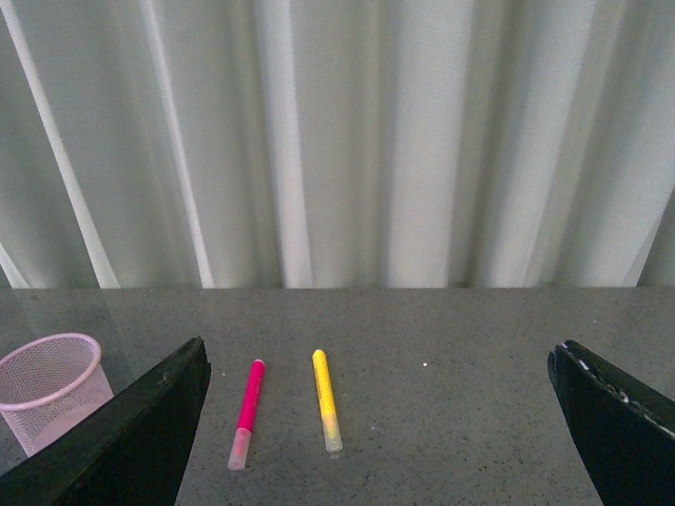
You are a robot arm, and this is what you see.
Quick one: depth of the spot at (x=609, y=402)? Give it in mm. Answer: Close to 79 mm.
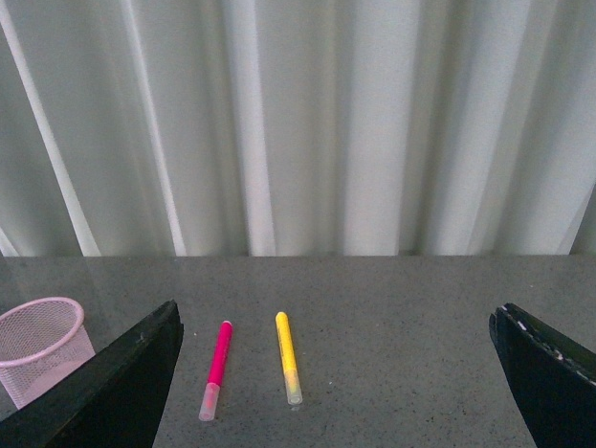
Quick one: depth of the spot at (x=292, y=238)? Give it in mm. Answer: Close to 651 mm.
